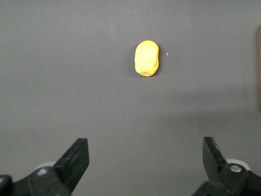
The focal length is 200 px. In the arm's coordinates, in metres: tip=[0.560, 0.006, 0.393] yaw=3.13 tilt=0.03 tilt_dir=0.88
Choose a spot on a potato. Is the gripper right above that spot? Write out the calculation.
Potato: pixel (147, 58)
Where the gripper would land: (157, 82)
Gap right in the picture ≈ -0.026 m
Gap up in the picture ≈ 0.068 m
Picture right, in the arm's axes = (cos(yaw), sin(yaw)) = (cos(3.13), sin(3.13)) = (-1.000, 0.012)
Picture up, in the arm's axes = (-sin(yaw), cos(yaw)) = (-0.012, -1.000)
Move = gap right × picture right + gap up × picture up = -0.026 × (-1.000, 0.012) + 0.068 × (-0.012, -1.000) = (0.025, -0.068) m
Target = tip + move = (0.560, 0.006) + (0.025, -0.068) = (0.585, -0.062) m
Distance to move = √(0.025² + (-0.068)²) = 0.072 m
Lined up (within 0.02 m)? 0.072 ≥ 0.02, so no
